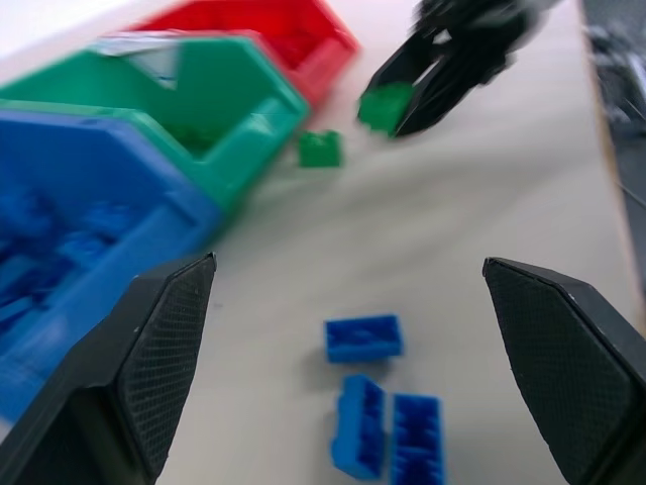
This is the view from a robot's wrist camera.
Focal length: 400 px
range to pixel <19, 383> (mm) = 142
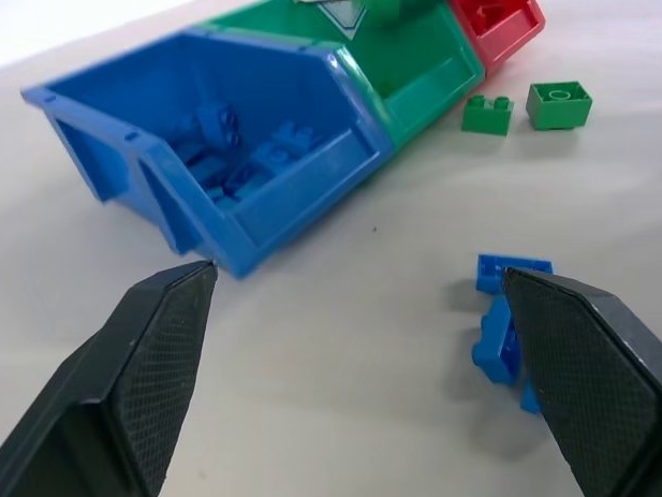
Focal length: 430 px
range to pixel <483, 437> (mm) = 144
